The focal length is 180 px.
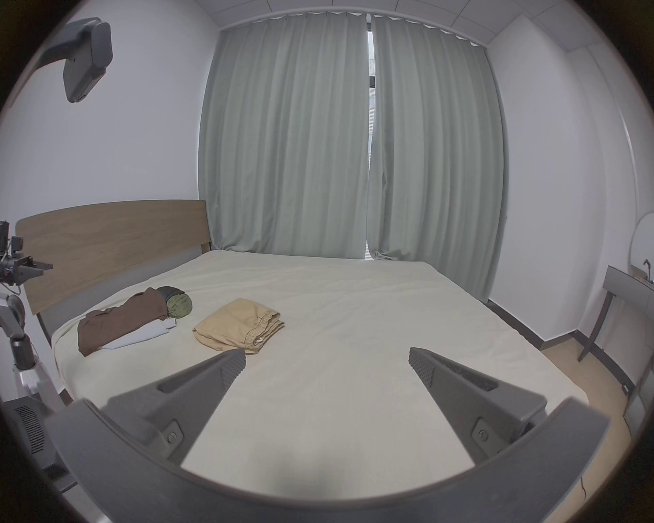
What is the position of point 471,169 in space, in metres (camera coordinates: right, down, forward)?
(1.239, -0.795, 1.133)

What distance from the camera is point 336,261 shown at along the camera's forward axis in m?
1.347

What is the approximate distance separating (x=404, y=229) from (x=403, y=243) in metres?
0.118

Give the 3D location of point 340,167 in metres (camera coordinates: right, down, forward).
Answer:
(0.110, -0.743, 1.275)

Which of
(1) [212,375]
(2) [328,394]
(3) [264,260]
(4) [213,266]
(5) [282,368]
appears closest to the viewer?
(1) [212,375]

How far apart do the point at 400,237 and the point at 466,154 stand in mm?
966

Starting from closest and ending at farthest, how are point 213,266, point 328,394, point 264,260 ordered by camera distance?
point 328,394 < point 213,266 < point 264,260

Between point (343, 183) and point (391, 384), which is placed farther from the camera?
point (343, 183)

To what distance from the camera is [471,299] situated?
2.568 feet

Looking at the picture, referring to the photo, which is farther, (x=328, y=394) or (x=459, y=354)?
(x=459, y=354)

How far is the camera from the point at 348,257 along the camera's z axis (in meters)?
1.496

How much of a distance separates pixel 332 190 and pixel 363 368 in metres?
1.234

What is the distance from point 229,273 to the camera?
3.295 feet

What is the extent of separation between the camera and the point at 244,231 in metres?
1.475

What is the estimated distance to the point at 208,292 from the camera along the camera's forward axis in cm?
74.6

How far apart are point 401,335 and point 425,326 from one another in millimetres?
124

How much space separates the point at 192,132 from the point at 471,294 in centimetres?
299.9

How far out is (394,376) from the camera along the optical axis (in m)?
0.379

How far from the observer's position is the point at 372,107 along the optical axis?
111.6 cm

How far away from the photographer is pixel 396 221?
1.343m

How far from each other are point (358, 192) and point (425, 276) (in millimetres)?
797

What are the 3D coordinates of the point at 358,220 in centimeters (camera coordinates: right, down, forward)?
(25.5, -33.3, 138.6)
